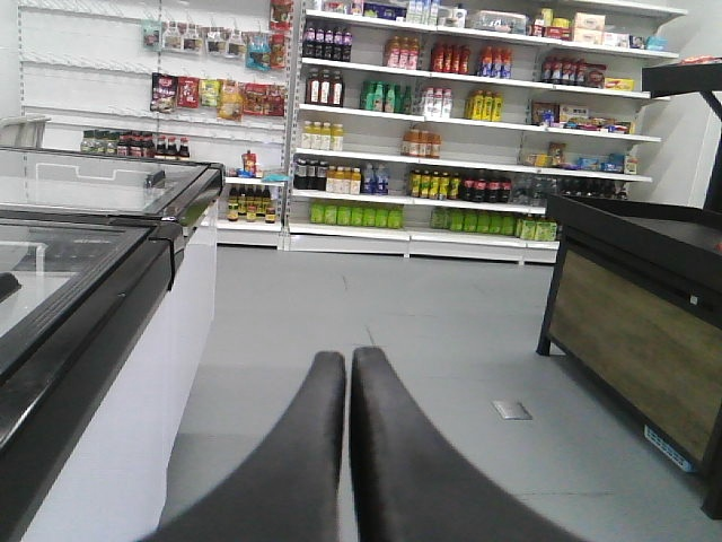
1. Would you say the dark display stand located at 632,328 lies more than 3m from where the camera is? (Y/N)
N
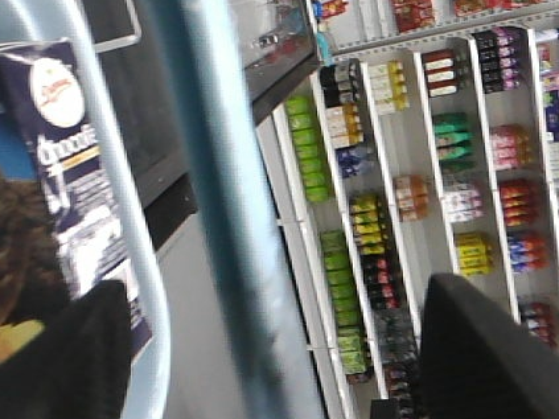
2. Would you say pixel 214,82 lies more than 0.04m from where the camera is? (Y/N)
Y
